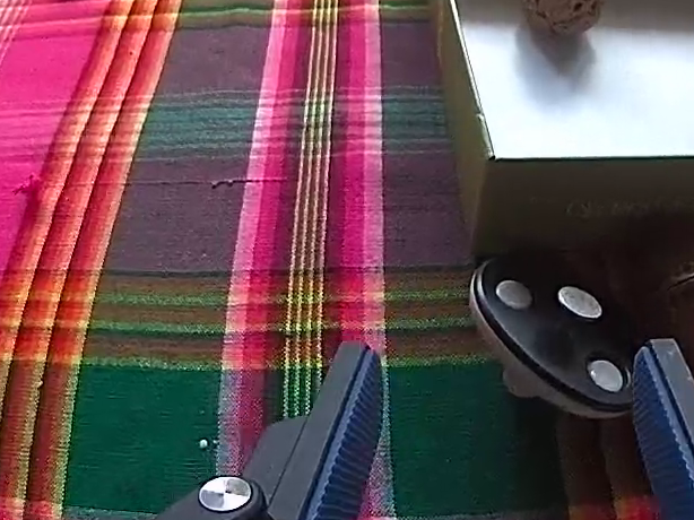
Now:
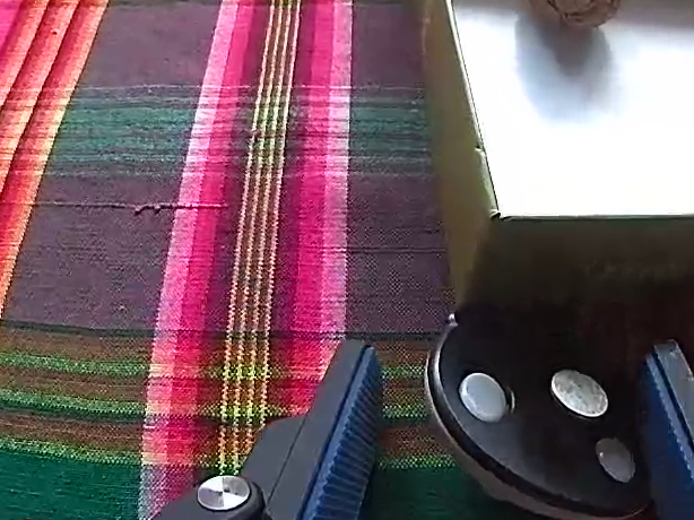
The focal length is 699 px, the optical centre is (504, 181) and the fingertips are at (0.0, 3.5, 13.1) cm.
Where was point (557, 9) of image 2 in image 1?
[547, 19]
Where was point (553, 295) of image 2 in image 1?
[545, 229]
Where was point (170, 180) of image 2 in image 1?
[239, 161]
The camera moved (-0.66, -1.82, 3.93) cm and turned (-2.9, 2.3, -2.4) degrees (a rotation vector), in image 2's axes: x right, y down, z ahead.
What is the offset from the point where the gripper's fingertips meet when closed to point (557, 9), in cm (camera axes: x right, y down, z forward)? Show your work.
Same point in image 1: (547, 19)
Lens distortion: small
Corrected for the turn = (547, 19) rotated by (2.9, -2.3, 2.4) degrees = (527, -17)
Parallax in x = 527 - 557 = -30 px
Pixels from centre = 527 - 504 = 23 px
Depth = (focal length · move right - pixels from centre · move ahead) / parallax = (699 · (-0.66) - 23 · 3.93) / (-30) = (-461.34 - 90.39) / (-30) = -551.73 / (-30) = 18.4 cm
Right of the camera = (x - centre x) · depth / focal length = (557 - 504) · 18.4 / 699 = 1.4 cm
Down from the camera = (y - centre y) · depth / focal length = (9 - 181) · 18.4 / 699 = -4.5 cm
From the fingertips = (right, down, depth) - fingertips = (1.4, -4.5, 18.4) - (0.0, 3.5, 13.1) = (1.4, -8.0, 5.3) cm
Is that point where the fingertips would close? no
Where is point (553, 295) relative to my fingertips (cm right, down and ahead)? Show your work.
Same point in image 1: (545, 229)
Lens distortion: small
Corrected for the turn = (545, 229) rotated by (2.9, -2.3, 2.4) degrees = (516, 195)
Parallax in y = 195 - 295 = -100 px
Pixels from centre = 195 - 181 = 14 px
Depth = (focal length · move down - pixels from centre · move ahead) / parallax = (699 · (-1.82) - 14 · 3.93) / (-100) = (-1272.18 - 55.02) / (-100) = -1327.2 / (-100) = 13.3 cm
Right of the camera = (x - centre x) · depth / focal length = (553 - 504) · 13.3 / 699 = 0.9 cm
Down from the camera = (y - centre y) · depth / focal length = (295 - 181) · 13.3 / 699 = 2.2 cm
From the fingertips = (right, down, depth) - fingertips = (0.9, 2.2, 13.3) - (0.0, 3.5, 13.1) = (0.9, -1.3, 0.2) cm
Is that point where the fingertips would close? maybe
